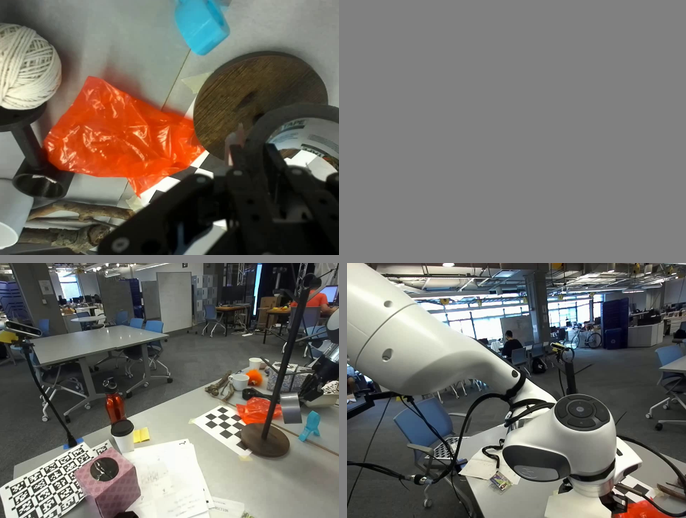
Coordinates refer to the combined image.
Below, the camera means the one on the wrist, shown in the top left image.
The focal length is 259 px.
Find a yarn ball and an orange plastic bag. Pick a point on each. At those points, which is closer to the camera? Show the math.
Yarn ball: at (16, 67), depth ≈ 21.9 cm
Orange plastic bag: at (124, 134), depth ≈ 33.2 cm
Comparison: 21.9 < 33.2
Closer to the camera: yarn ball
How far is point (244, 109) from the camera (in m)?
0.33
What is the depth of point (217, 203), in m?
0.12
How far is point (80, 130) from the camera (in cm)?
31.7
